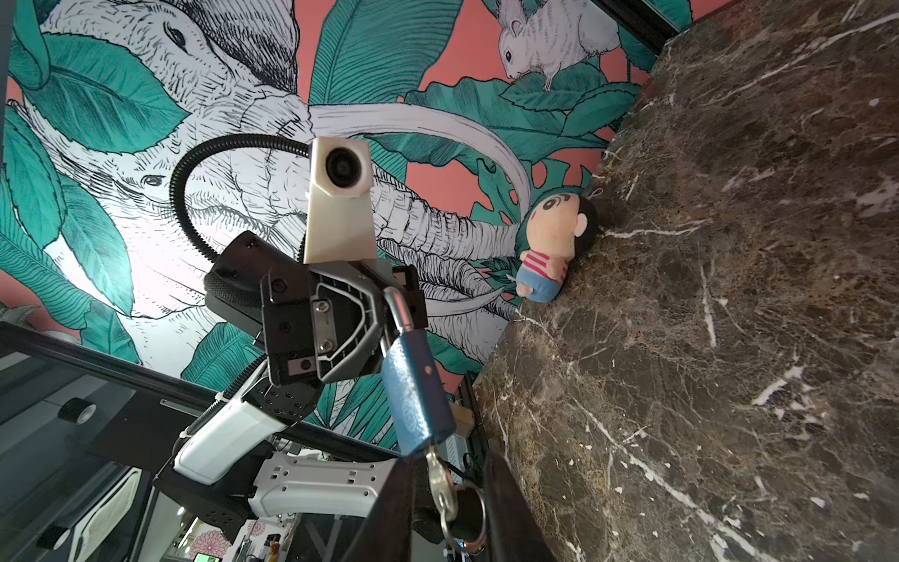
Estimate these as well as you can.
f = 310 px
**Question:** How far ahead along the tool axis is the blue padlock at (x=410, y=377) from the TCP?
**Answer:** 21 millimeters along the approach axis.

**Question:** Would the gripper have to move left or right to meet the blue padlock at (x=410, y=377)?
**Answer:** I'm going with left.

